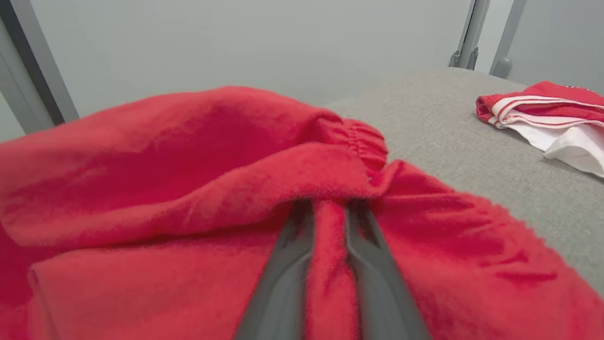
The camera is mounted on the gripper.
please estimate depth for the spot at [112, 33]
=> Approximately 44.9 centimeters.
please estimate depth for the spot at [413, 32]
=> Approximately 76.0 centimeters.
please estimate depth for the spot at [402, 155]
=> Approximately 26.5 centimeters.
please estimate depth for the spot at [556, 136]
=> Approximately 27.7 centimeters.
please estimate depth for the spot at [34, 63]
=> Approximately 42.2 centimeters.
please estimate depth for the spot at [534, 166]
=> Approximately 25.6 centimeters.
